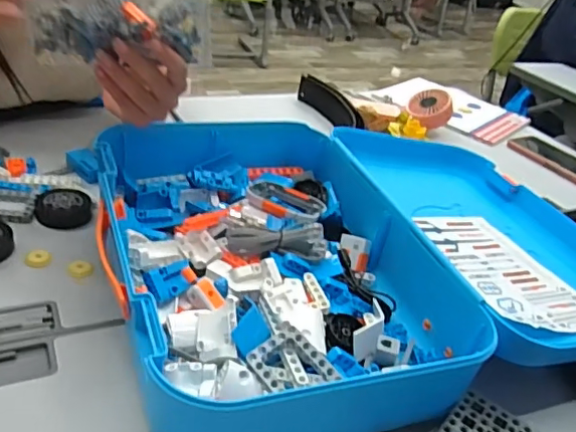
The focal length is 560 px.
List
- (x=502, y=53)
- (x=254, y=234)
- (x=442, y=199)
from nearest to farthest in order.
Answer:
(x=254, y=234)
(x=442, y=199)
(x=502, y=53)

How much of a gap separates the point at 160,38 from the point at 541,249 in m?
0.50

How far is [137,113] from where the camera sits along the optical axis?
1.858 ft

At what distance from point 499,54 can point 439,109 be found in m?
0.98

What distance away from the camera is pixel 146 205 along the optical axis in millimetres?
623

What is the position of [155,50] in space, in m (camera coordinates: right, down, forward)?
(-0.119, -0.149, 0.515)

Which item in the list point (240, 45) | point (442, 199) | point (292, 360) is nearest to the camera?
point (292, 360)

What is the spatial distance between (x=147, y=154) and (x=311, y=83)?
1.455ft

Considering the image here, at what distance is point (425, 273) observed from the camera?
0.54m

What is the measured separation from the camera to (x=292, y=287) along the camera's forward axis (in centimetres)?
52.8

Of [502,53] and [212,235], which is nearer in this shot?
[212,235]

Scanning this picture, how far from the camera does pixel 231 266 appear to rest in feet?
1.79

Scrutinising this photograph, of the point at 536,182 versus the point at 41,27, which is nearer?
the point at 41,27

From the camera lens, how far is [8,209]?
0.61 metres

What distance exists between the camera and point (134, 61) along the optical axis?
52.4 cm

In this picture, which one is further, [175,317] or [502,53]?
[502,53]

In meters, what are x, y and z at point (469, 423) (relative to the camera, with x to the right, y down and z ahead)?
(0.146, 0.166, 0.443)

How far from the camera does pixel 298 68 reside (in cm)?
277.5

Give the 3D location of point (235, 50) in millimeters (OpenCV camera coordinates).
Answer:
(-250, -790, 2734)

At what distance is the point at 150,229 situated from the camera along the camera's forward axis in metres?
0.59

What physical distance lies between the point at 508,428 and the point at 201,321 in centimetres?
26.5

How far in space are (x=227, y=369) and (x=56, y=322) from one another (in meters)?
0.17

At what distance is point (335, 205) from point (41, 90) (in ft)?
1.38
